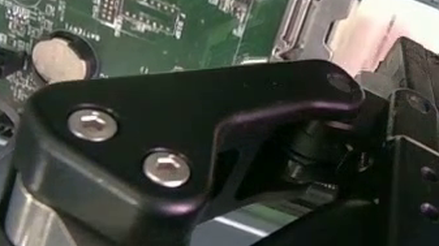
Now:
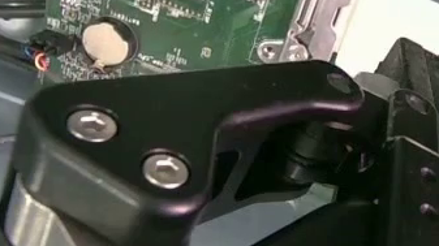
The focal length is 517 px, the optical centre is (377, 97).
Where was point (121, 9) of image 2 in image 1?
[78, 23]
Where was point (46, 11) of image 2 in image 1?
out of view
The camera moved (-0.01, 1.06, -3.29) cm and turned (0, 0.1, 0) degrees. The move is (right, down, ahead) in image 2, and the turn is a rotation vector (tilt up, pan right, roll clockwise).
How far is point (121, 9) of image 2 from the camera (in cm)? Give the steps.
Same point in image 1: (78, 23)
Lens distortion: small
With the camera's turn undone = (78, 23) rotated by (0, -0.1, 0) degrees = (77, 23)
Parallax in x = 77 − 121 = -44 px
Pixels from centre = 77 − 377 = -300 px
Depth = (focal length × move right − pixels from centre × move ahead) ÷ parallax = (517 × (-0.01) − (-300) × (-3.29)) ÷ (-44) = (-5.17 − 987) ÷ (-44) = -992.17 ÷ (-44) = 22.5 cm
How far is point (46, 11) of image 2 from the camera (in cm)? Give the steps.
Same point in image 1: out of view, so can't triangulate
Estimated depth ≈ 22.5 cm
